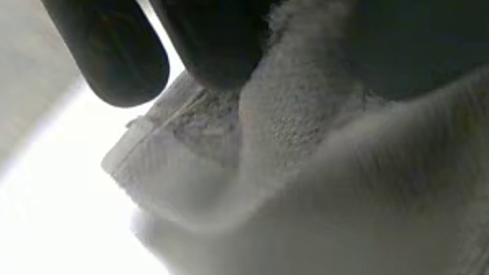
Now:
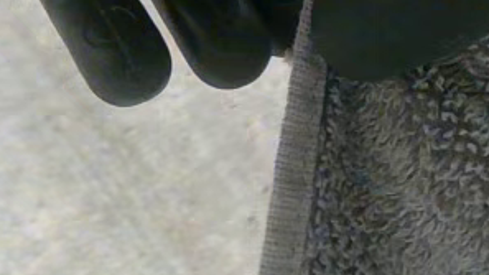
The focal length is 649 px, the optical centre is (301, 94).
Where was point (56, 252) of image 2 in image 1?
out of view
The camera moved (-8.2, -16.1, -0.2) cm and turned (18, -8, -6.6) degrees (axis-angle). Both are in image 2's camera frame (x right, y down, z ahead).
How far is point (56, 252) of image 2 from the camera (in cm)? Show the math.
In image 1: out of view, so can't triangulate
Estimated depth ≈ 64.8 cm
